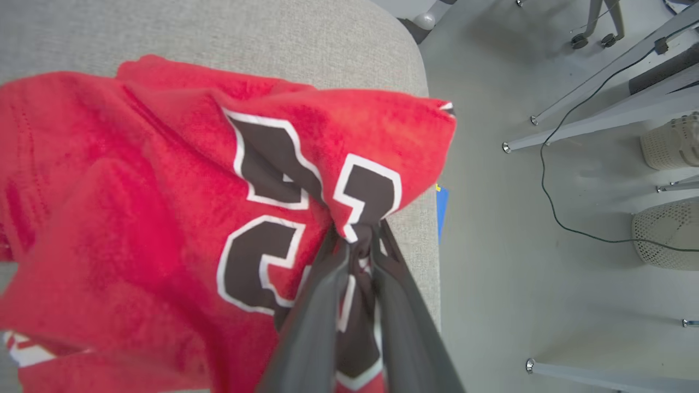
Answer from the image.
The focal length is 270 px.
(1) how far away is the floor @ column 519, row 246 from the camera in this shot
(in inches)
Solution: 41.5 in.
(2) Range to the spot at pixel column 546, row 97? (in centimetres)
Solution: I'd estimate 131.5 cm.
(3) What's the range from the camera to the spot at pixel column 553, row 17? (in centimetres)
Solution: Around 150.5 cm.
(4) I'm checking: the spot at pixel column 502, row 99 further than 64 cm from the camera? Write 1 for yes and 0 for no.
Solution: 1
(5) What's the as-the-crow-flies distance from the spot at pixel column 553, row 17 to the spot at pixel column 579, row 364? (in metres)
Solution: About 1.812 m, straight-line.
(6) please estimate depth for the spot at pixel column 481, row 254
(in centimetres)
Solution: 98.5 cm from the camera.
